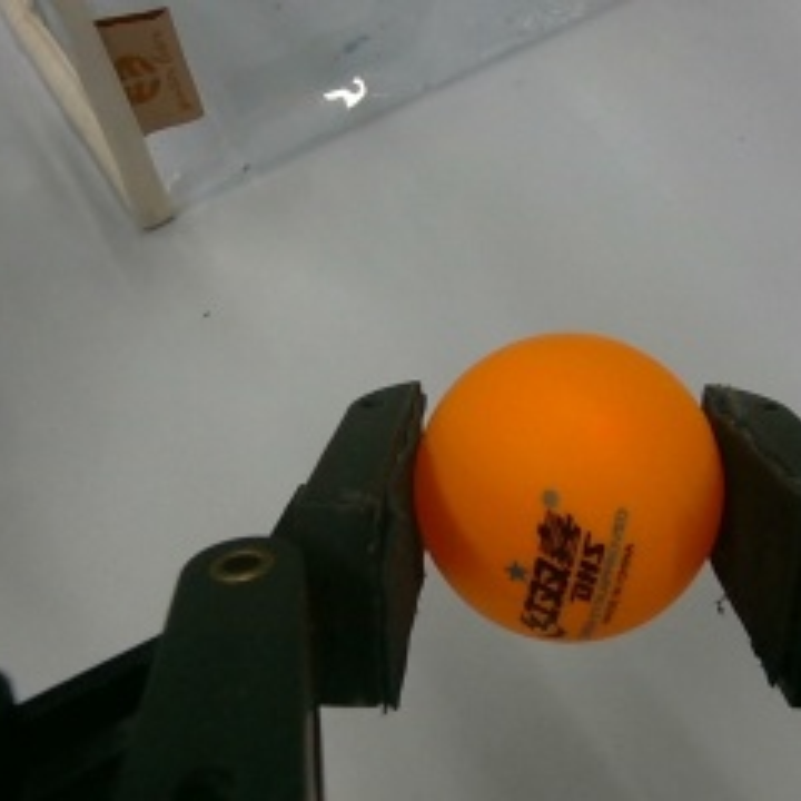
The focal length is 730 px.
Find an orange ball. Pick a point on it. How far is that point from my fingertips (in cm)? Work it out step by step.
Where the fingertips would meet: pixel (560, 442), depth ≈ 11.2 cm
Orange ball: pixel (569, 478), depth ≈ 6.5 cm
Ahead = object depth - fingertip depth = 6.5 - 11.2 = -4.7 cm
Right of the fingertips ≈ -0.3 cm
Down from the fingertips ≈ 0.1 cm
Distance = sqrt(ahead^2 + right^2 + down^2) = sqrt((-4.7)^2 + (-0.3)^2 + 0.1^2) = 4.7 cm
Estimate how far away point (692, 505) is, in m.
0.072
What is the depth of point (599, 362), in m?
0.074
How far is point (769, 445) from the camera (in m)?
0.077
